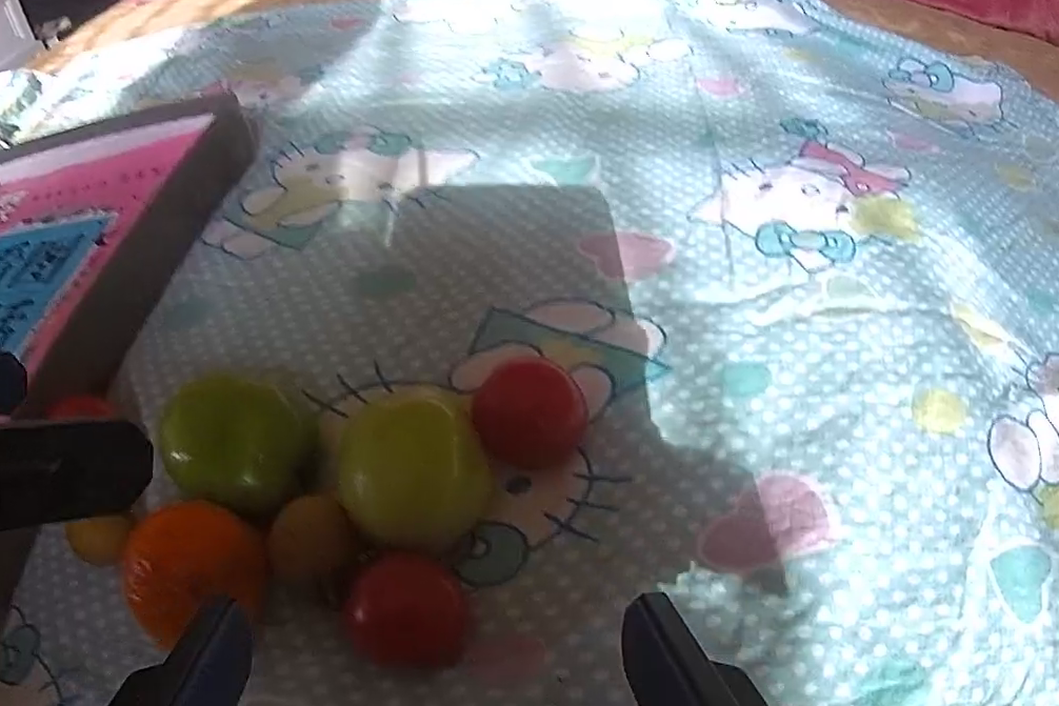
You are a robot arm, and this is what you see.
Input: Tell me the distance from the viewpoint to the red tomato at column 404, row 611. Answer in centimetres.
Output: 14.5 cm
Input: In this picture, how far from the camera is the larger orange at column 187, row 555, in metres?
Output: 0.152 m
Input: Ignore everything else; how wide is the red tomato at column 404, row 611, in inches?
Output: 1.2 in
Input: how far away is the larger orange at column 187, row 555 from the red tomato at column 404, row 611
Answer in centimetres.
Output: 5.7 cm
